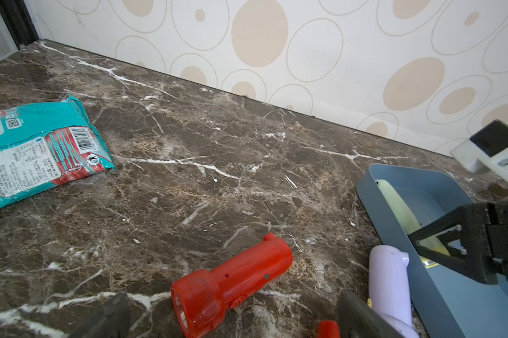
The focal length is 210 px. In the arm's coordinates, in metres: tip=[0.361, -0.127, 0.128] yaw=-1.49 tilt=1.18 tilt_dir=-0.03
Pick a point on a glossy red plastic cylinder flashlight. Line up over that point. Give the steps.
Glossy red plastic cylinder flashlight: at (208, 292)
Spot straight below the gripper: (204, 332)
Error right in the picture: about -0.001 m
Error up in the picture: about 0.024 m
Picture right, in the arm's axes = (cos(yaw), sin(yaw)) = (cos(-1.49), sin(-1.49)) = (0.081, -0.997)
Picture up, in the arm's axes = (-sin(yaw), cos(yaw)) = (0.997, 0.081)
Move = error right * picture right + error up * picture up = -0.001 * (0.081, -0.997) + 0.024 * (0.997, 0.081) = (0.024, 0.003) m
Target = tip + move = (0.361, -0.127) + (0.024, 0.003) = (0.385, -0.124) m
Distance to move = sqrt(0.024^2 + 0.003^2) = 0.024 m
Lined up before the move (within 0.02 m)? 0.024 >= 0.02, so no
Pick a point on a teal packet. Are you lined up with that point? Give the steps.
Teal packet: at (8, 153)
Spot straight below the gripper: (204, 332)
Error right in the picture: about -0.212 m
Error up in the picture: about 0.139 m
Picture right, in the arm's axes = (cos(yaw), sin(yaw)) = (cos(-1.49), sin(-1.49)) = (0.081, -0.997)
Picture up, in the arm's axes = (-sin(yaw), cos(yaw)) = (0.997, 0.081)
Move = error right * picture right + error up * picture up = -0.212 * (0.081, -0.997) + 0.139 * (0.997, 0.081) = (0.121, 0.223) m
Target = tip + move = (0.361, -0.127) + (0.121, 0.223) = (0.482, 0.096) m
Distance to move = sqrt(0.121^2 + 0.223^2) = 0.254 m
Lined up (within 0.02 m)? 0.254 >= 0.02, so no
